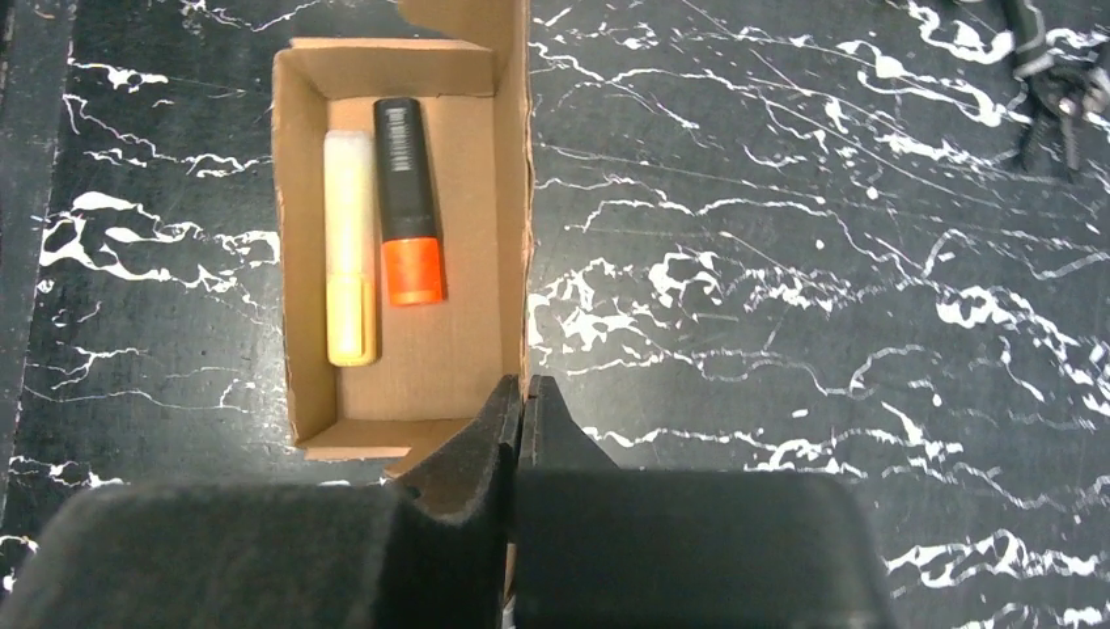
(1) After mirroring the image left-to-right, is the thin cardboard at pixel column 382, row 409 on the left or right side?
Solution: Right.
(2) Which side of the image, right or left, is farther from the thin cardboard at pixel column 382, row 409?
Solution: Right.
